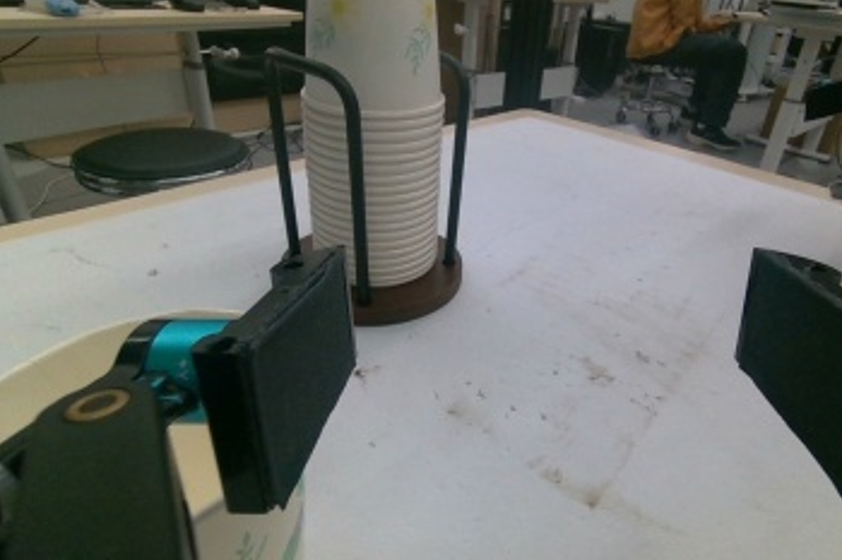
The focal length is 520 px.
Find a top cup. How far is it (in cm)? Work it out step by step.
Position in the image: (371, 20)
Edge pixels: (306, 46), (436, 46)
Apparent size = 436 - 306 = 130 px
Physical size ≈ 5.9 cm
Depth = focal length * physical size / apparent size = 520 * 5.9 / 130 = 23.6 cm
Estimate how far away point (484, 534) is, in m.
0.183
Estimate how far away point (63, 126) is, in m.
1.464
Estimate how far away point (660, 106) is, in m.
3.724
